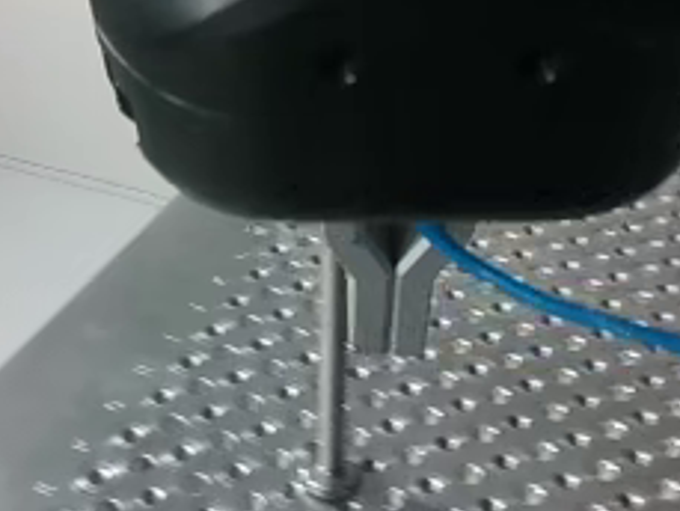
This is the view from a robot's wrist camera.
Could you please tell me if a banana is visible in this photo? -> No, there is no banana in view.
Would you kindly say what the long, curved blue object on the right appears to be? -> It appears to be a blue cable or tube.
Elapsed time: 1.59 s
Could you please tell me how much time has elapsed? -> 1.59 s
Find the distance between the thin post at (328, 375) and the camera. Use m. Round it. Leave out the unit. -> 0.26
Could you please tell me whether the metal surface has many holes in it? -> Yes, it does.
